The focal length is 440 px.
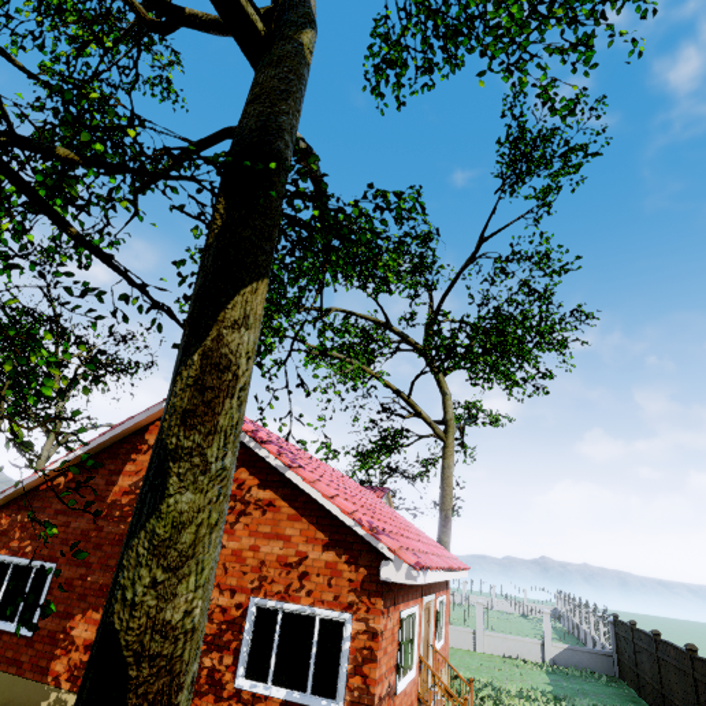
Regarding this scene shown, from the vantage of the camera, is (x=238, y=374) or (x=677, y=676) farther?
(x=677, y=676)

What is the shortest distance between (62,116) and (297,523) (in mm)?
9113

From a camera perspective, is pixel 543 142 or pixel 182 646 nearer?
pixel 182 646

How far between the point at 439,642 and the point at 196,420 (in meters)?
13.3

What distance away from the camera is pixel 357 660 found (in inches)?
278

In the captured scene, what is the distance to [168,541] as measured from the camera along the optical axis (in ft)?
10.7

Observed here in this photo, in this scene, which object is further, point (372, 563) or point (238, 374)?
point (372, 563)

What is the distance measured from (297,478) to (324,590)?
2046 mm

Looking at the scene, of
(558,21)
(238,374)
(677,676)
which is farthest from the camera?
(677,676)

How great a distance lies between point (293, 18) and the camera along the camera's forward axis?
5924 mm

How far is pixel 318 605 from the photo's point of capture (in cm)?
761

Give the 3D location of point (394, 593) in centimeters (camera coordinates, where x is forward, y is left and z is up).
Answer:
(815, -79, -459)

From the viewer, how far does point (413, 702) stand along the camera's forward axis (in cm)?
943

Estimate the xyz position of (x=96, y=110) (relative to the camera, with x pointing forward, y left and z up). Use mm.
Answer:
(8759, 5021, 4720)

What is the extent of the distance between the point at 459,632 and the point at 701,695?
41.5ft

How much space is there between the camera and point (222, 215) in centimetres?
439

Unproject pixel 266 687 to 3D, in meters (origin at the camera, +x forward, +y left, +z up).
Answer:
(7.29, 1.49, -5.75)

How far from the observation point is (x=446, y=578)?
10436 mm

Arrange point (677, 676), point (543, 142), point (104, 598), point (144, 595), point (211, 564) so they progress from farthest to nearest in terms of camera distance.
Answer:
1. point (543, 142)
2. point (677, 676)
3. point (104, 598)
4. point (211, 564)
5. point (144, 595)

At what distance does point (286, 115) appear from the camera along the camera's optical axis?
16.6 ft

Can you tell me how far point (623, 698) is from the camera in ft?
51.5

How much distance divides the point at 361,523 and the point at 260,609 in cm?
252

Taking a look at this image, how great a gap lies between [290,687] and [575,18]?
16278 mm
